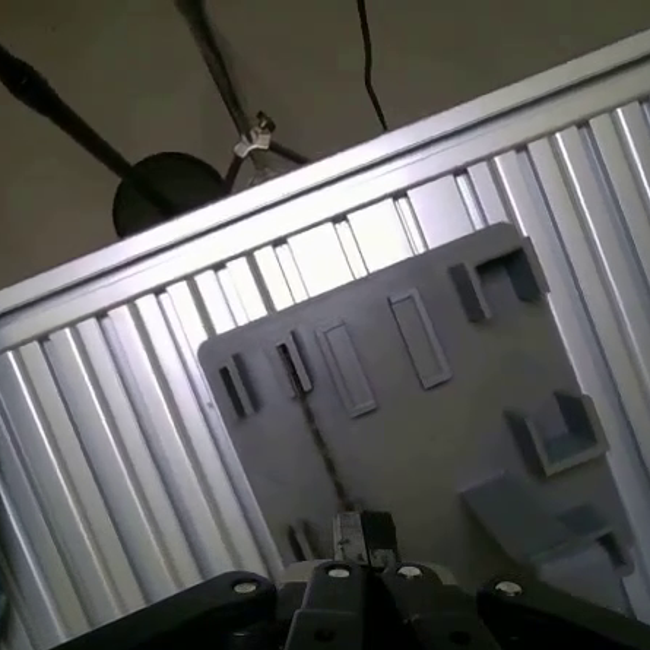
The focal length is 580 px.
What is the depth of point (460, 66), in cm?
112.6
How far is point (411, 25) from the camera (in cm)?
112.8
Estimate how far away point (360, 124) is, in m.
1.137
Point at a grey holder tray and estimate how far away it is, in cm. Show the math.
Pixel: (428, 365)
Opposite edges: (266, 518), (580, 392)
Span in the image = √((580 − 266)² + (518 − 392)²) = 338 px
True span ≈ 20.0 cm
Distance = focal length × true span ÷ span in the image = 580 × 20.0 ÷ 338 = 34.3 cm
